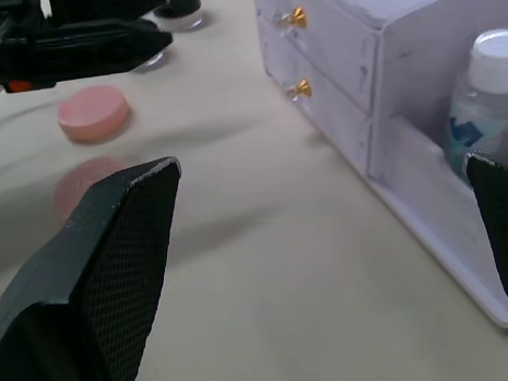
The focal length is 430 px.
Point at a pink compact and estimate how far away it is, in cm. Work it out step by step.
Pixel: (94, 114)
Endpoints: (63, 130), (126, 99)
Apparent size = √((126 - 63)² + (130 - 99)²) = 70 px
Physical size ≈ 5.1 cm
Distance from the camera = focal length × physical size / apparent size = 430 × 5.1 / 70 = 31.3 cm
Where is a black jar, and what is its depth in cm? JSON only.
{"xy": [177, 6], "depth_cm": 43.2}
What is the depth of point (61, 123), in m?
0.32
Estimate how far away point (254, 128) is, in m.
0.31
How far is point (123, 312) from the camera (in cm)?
6.8
